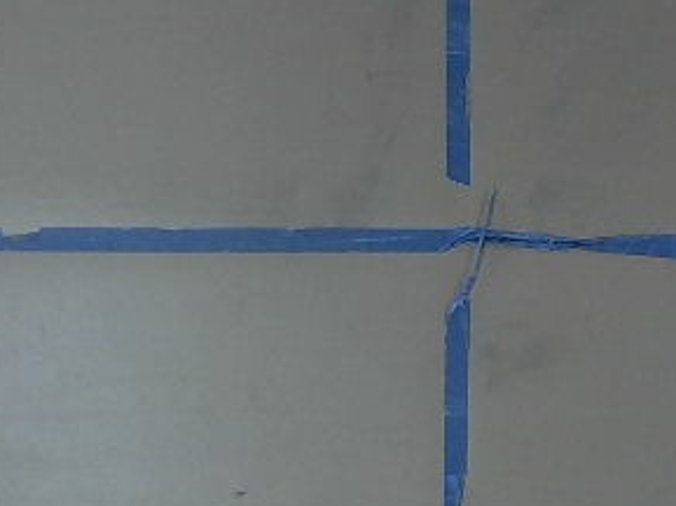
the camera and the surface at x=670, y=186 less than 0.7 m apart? yes
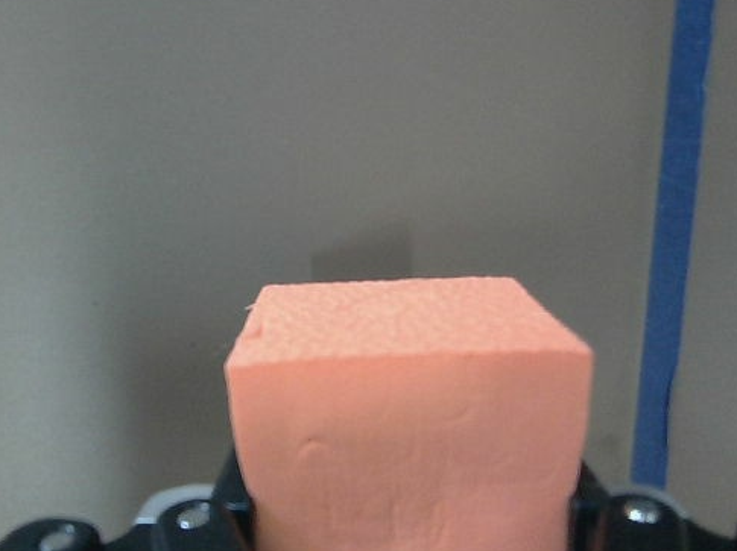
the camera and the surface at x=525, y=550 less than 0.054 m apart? no
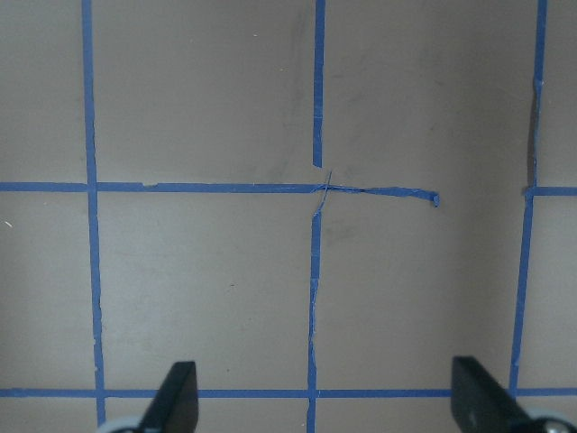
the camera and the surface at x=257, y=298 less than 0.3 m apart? no
